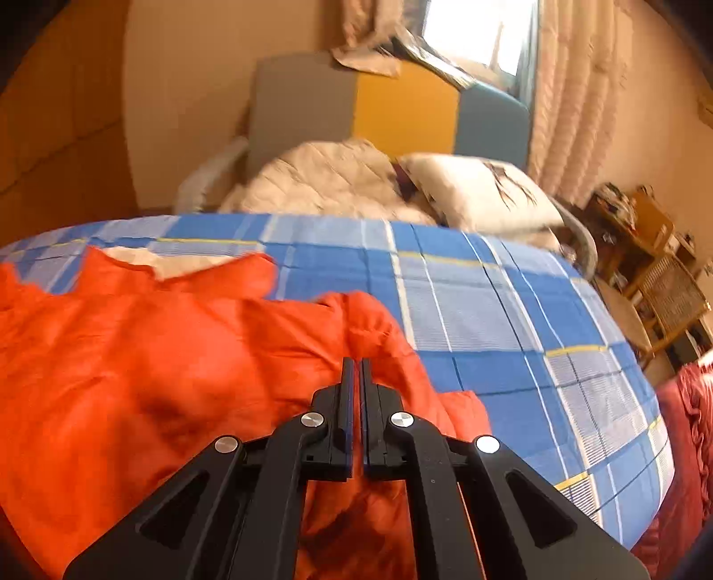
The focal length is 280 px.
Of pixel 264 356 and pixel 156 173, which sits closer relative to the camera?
pixel 264 356

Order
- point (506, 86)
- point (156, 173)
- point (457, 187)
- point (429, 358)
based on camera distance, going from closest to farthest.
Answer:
point (429, 358) → point (457, 187) → point (506, 86) → point (156, 173)

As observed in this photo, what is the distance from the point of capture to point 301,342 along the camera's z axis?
5.57 inches

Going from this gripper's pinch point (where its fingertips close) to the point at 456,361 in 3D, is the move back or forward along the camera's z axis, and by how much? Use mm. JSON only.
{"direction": "forward", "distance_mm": 116}

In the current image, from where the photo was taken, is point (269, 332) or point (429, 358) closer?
point (269, 332)

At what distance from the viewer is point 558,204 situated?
77.1 centimetres

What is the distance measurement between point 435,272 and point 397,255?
0.177ft

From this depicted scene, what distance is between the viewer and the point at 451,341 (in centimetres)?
26.3

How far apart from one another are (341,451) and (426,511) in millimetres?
32

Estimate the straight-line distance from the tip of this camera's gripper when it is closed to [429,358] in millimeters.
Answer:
134

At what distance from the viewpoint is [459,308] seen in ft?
0.980

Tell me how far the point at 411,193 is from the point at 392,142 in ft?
0.759

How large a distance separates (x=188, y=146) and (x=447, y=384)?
151.3 cm

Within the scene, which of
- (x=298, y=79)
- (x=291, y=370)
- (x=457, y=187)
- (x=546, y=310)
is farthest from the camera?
(x=298, y=79)

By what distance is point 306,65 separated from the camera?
2.231 ft

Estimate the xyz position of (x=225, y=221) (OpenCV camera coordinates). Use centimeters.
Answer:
(-19.5, -11.2, 36.4)

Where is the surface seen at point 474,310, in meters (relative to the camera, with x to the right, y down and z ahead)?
(0.137, 0.014, 0.300)

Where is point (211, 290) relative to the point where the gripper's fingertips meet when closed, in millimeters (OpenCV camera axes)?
(-115, -42, 64)

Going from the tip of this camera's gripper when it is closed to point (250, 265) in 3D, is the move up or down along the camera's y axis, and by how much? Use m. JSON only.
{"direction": "up", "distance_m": 0.063}

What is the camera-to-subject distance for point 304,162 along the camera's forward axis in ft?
2.261

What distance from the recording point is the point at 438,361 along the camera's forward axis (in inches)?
9.56

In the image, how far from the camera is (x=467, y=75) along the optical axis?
74.6 cm

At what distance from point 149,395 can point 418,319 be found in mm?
246

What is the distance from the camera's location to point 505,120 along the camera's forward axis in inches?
31.78

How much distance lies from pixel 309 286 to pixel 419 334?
0.125 m

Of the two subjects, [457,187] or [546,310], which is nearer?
[546,310]

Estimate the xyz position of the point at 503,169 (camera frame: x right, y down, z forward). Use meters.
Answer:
(0.458, -0.402, 0.707)
